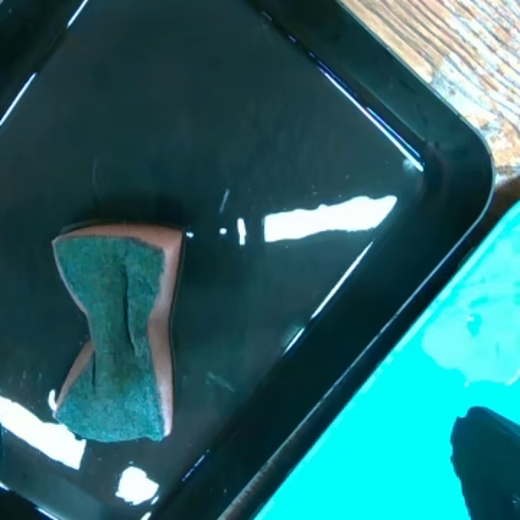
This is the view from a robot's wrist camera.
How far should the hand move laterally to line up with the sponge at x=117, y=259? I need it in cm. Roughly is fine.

4 cm left

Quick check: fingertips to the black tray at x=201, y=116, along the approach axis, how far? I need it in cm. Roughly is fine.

15 cm

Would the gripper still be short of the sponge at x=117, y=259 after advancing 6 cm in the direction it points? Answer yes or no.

Yes

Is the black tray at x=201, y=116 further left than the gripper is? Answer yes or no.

Yes

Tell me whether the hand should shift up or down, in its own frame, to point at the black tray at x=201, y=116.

Up

